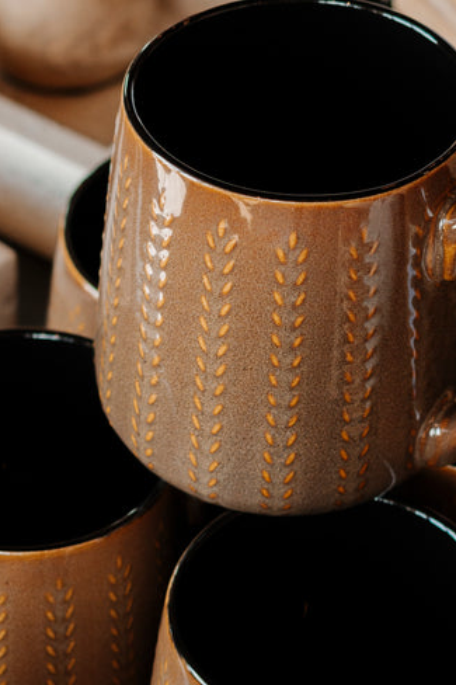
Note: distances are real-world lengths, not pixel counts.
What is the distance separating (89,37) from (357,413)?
0.43 meters

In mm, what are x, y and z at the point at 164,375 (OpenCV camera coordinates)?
(-15, 8, 388)

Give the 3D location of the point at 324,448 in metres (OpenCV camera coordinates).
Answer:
(0.02, 0.03, 0.38)

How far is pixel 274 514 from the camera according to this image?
0.40 m

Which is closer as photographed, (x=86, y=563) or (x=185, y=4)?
(x=86, y=563)

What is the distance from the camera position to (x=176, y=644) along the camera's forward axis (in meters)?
0.40

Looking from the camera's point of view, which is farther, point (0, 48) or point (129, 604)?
point (0, 48)

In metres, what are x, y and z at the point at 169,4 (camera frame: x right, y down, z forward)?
(-0.03, -0.17, 0.82)

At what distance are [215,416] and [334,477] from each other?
0.11 feet

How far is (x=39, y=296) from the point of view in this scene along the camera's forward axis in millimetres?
670

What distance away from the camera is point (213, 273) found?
1.20 feet

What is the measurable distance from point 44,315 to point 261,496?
0.28 m

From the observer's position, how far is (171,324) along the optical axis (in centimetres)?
38

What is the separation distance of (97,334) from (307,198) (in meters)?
0.09

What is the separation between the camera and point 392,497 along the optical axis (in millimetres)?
449

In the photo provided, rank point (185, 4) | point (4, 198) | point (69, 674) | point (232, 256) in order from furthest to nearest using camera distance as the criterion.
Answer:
point (185, 4), point (4, 198), point (69, 674), point (232, 256)

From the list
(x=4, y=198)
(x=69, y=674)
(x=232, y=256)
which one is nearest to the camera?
(x=232, y=256)

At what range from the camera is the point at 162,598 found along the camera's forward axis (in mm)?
453

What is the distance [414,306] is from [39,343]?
16cm

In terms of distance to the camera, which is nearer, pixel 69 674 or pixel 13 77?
pixel 69 674

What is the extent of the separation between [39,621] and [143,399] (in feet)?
0.24

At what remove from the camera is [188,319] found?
1.23ft

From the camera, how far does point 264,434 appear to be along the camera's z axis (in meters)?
0.38
